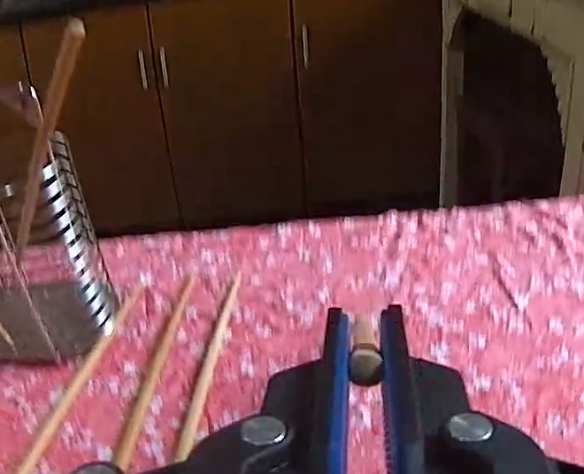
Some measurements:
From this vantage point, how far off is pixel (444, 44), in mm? The depth is 1293 mm.
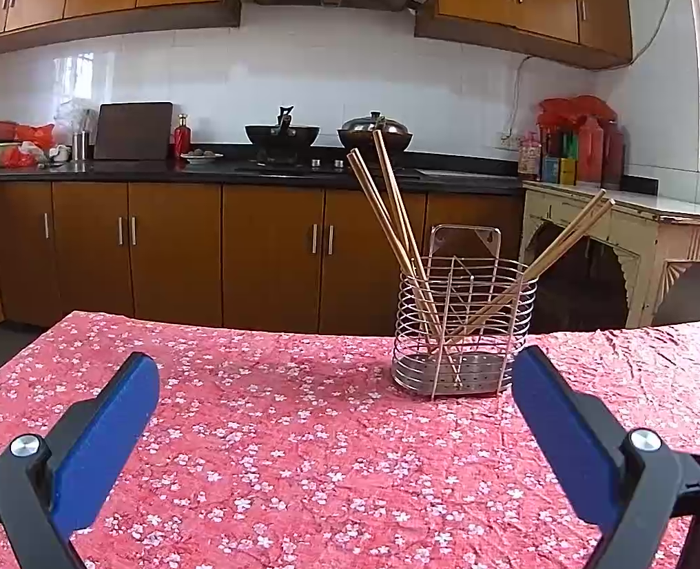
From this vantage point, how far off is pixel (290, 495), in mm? The depth is 284 mm.
